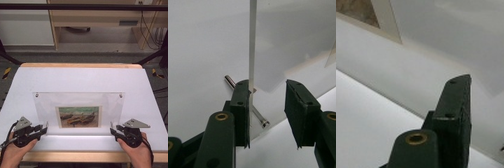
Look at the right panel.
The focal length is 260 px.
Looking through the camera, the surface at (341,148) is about one hundred sixty-eight millimetres away.
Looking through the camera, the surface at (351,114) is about one hundred eighty millimetres away.
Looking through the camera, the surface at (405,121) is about one hundred sixty-three millimetres away.
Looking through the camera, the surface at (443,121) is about seventy-six millimetres away.
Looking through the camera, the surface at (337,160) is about one hundred sixty-five millimetres away.
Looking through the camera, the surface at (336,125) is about one hundred seventy-nine millimetres away.
